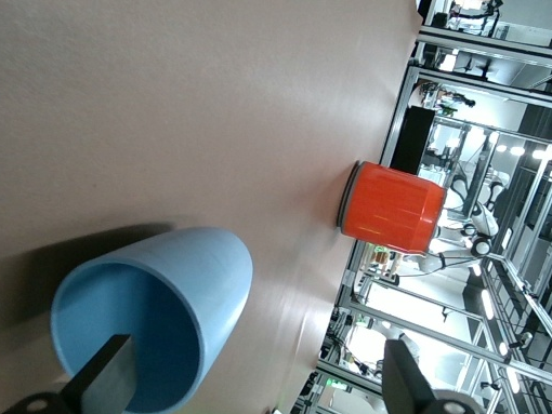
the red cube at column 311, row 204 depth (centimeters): no red cube visible
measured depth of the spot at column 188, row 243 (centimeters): 22.8
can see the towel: nope
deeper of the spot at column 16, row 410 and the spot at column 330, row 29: spot at column 330, row 29
